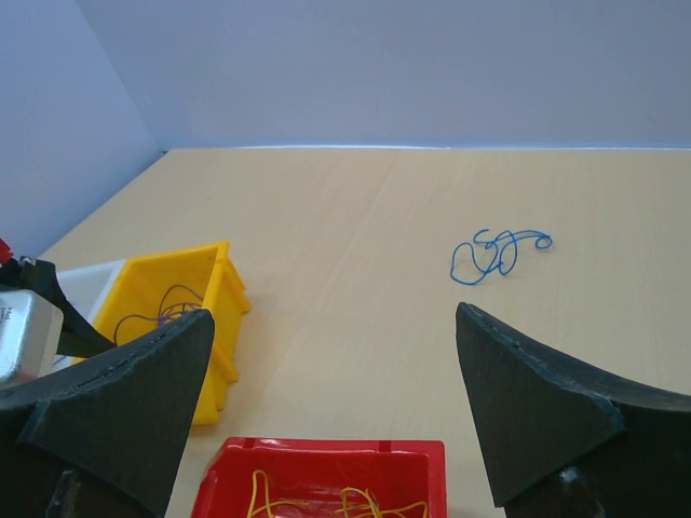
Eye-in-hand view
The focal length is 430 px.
Sideways move to line up with the yellow bin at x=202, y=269, please. [millimetres]
Compared with the fingertips, the yellow bin sits off to the side by 154 mm to the left.
How far ahead of the fingertips is the yellow bin, measured along the gripper's pointing direction? [millimetres]
The yellow bin lies ahead of the gripper tips, along the gripper axis, by 216 mm.
Which way must you shift to be aligned with the red tray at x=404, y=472: left or right?
To bring the tool in line with the red tray, nudge it right.
